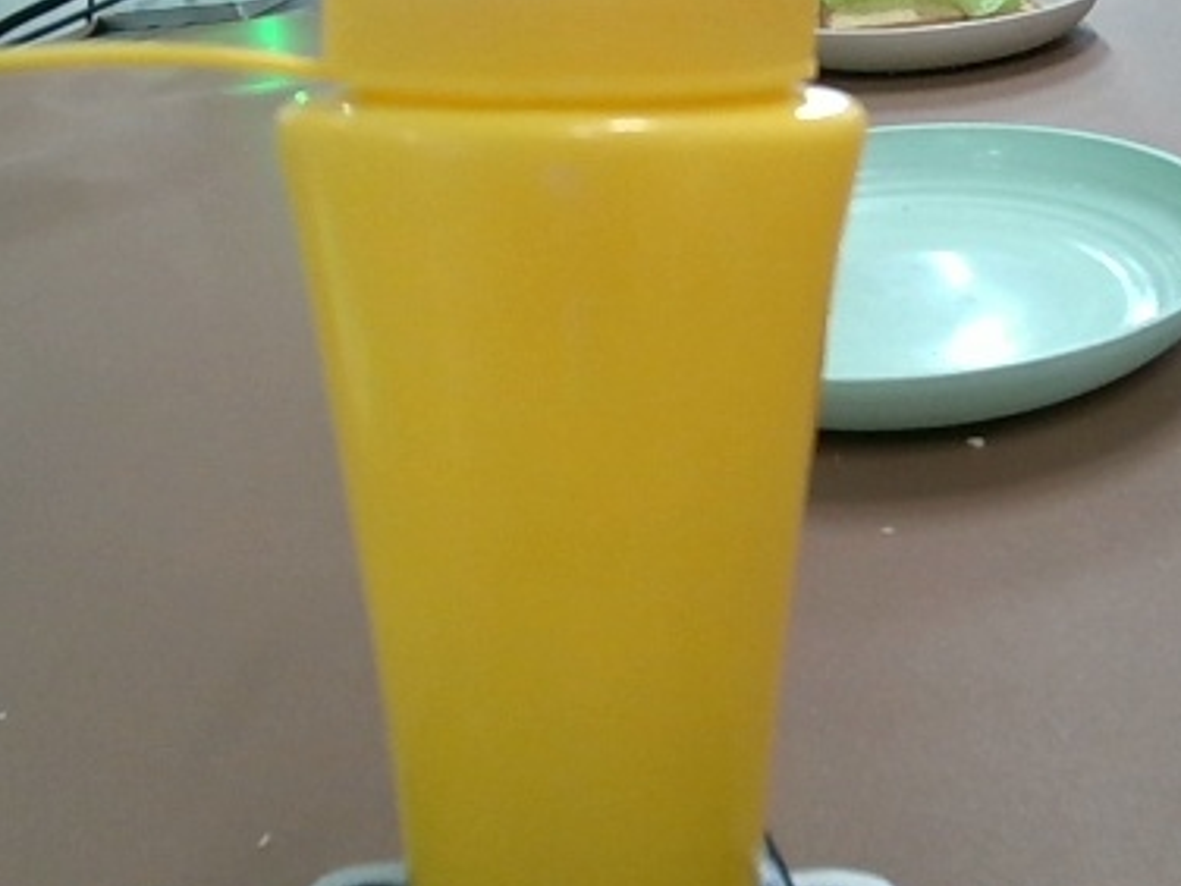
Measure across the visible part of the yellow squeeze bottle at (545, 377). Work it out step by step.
Real size ≈ 3.0 cm
Edges: (328, 377), (818, 377)
Size in the image = 818 - 328 = 490 px
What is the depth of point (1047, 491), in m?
0.275
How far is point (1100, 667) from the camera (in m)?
0.223
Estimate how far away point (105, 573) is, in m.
0.291
